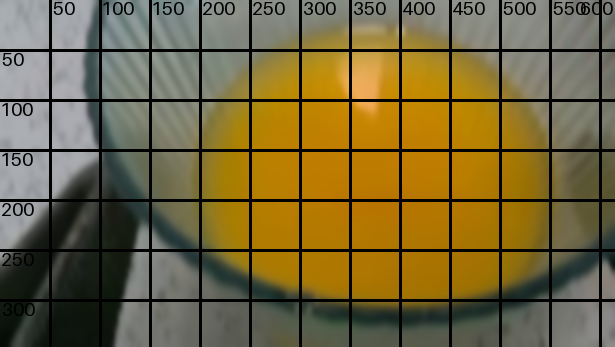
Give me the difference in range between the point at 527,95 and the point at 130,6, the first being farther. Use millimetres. 24 millimetres
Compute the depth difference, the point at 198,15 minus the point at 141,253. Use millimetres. -72 millimetres
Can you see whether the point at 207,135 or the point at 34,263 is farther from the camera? the point at 207,135
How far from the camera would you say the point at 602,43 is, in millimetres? 99 millimetres
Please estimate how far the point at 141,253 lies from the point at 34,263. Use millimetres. 98 millimetres
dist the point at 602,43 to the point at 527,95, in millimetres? 21 millimetres
